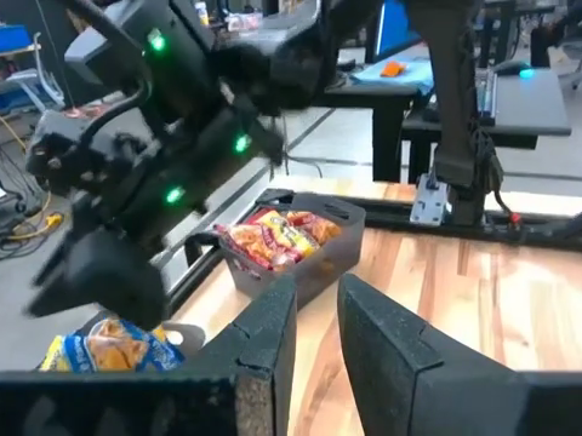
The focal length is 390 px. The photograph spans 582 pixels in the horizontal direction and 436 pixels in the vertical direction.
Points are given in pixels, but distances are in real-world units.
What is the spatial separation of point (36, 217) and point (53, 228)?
0.325 m

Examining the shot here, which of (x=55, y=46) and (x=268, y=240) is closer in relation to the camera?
(x=268, y=240)

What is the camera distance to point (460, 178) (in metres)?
0.581

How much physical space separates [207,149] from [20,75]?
502.6 cm

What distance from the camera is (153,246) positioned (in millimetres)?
279

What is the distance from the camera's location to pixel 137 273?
25.3cm

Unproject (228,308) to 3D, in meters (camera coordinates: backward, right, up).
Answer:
(-0.567, -0.091, -0.131)

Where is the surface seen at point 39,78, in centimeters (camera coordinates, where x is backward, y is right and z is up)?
(-435.0, -284.9, 158.6)

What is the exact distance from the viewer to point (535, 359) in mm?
445

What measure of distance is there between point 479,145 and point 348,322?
1.774 feet

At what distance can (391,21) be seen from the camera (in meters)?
0.895

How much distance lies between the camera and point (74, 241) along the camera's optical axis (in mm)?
260

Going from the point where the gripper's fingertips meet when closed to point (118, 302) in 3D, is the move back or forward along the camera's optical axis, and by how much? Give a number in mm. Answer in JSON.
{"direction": "forward", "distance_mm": 128}

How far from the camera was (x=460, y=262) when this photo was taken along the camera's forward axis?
2.006 ft

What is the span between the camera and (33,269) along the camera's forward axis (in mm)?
2444

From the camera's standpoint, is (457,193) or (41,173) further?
(457,193)

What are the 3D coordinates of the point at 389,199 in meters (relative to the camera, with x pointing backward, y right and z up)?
(-0.804, 0.200, 0.038)

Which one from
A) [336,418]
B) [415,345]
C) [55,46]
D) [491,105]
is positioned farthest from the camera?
[55,46]

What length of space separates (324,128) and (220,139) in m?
3.769

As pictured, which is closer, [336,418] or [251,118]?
[251,118]

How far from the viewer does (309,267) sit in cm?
53.8

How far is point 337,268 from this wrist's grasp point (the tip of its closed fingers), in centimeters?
49.0

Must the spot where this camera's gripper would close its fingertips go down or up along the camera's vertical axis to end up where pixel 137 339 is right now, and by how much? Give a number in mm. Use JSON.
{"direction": "down", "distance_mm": 98}

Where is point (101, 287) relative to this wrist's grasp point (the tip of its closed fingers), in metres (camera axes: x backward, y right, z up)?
(-0.124, -0.122, -0.022)

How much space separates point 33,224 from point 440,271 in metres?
3.287

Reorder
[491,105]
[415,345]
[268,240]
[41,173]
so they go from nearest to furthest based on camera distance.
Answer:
[415,345] < [41,173] < [268,240] < [491,105]

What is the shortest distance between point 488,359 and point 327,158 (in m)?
3.260
